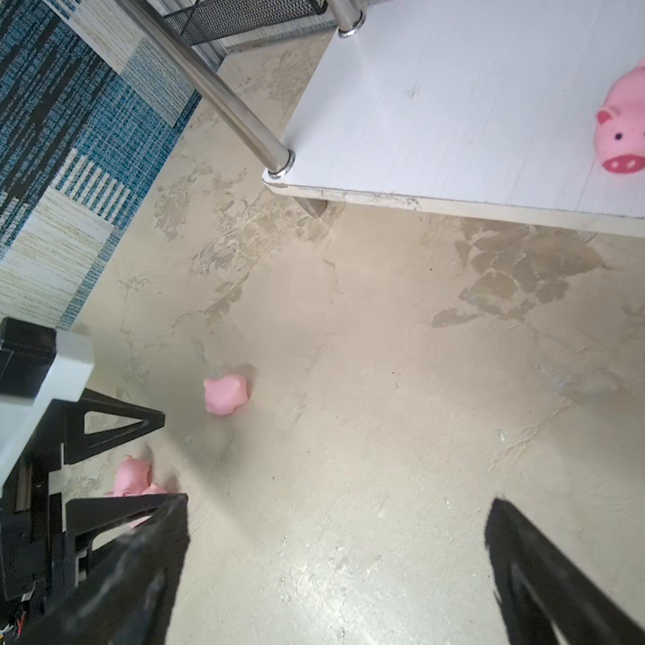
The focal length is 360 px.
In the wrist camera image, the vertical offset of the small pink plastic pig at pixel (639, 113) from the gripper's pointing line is 9.1 cm up.
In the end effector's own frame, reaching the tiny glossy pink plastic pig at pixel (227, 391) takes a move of 9.8 cm left, 11.8 cm down and 20.8 cm forward.
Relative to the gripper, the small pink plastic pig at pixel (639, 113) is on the right.
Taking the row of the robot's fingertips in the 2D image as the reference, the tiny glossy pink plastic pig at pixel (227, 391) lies above it.
